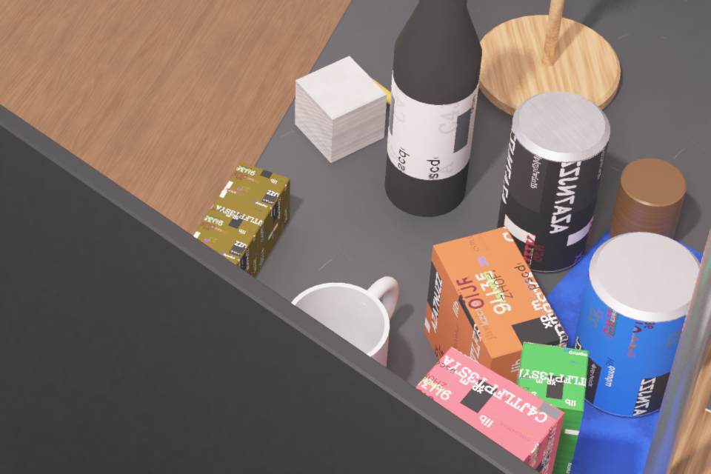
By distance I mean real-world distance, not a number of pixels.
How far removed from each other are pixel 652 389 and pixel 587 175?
0.149 meters

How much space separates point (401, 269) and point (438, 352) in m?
0.082

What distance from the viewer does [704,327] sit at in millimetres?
1010

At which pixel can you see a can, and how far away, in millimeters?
[634,320], 1135 millimeters

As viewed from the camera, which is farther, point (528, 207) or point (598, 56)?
point (598, 56)

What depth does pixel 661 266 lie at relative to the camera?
1.158m

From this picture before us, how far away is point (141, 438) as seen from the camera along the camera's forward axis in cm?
80.3

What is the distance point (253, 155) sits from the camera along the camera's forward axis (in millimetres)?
2370

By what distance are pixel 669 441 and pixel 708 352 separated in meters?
0.158

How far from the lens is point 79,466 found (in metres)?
0.872

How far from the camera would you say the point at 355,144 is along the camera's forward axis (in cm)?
135.8

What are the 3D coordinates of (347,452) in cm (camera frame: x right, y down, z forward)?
(-0.3, 8.1, 68.2)

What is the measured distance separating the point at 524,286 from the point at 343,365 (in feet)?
1.749

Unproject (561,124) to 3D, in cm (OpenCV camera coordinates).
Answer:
(13.8, -7.5, 122.0)

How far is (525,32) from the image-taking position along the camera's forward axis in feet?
4.717

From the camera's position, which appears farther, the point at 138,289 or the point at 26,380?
the point at 26,380

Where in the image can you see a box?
[487, 302]

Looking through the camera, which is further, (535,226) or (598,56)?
(598,56)

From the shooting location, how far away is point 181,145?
237.8 cm
